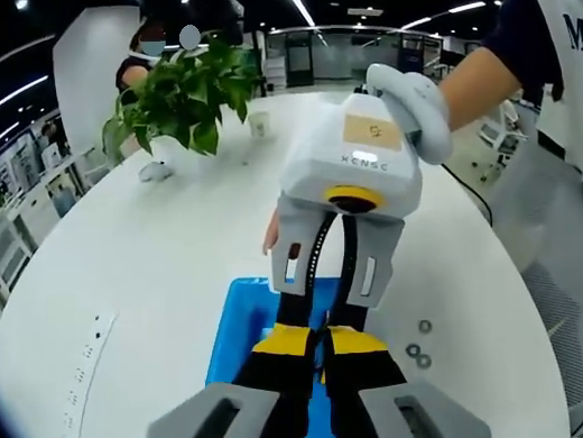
> I need the actual distance from point (419, 272) to point (305, 295), not the on-screen one. Answer in cm. Use a full sentence.
Point (419, 272) and point (305, 295) are 18.3 centimeters apart.
> If I drew a straight line from point (178, 285) to point (267, 127), how long would it be in cm? Use a full sentence.
Point (267, 127) lies at a distance from point (178, 285) of about 55.9 centimeters.
> What's the distance to point (510, 144) from the camera position in cm? Use a full sentence.
In camera coordinates, point (510, 144) has a depth of 128.9 centimeters.
> distance from point (230, 72) to point (499, 325) in cm? Use a full sentence.
distance from point (230, 72) to point (499, 325) is roughly 65.6 centimeters
> How far away does point (499, 325) sit from the point where this was shot in cm? Use a full sentence.
Point (499, 325) appears at a camera distance of 16.7 centimeters.
> I'd like the distance from the camera to point (178, 285). Answer in cm. Use a full sentence.
Point (178, 285) is at a depth of 28.8 centimeters.
> Point (267, 127) is it farther from camera than point (305, 295)? Yes or no?
yes
> Which sits further from the lens, point (419, 272) or point (230, 72)? Use a full sentence.
Between point (230, 72) and point (419, 272), the one lying at greater depth is point (230, 72).
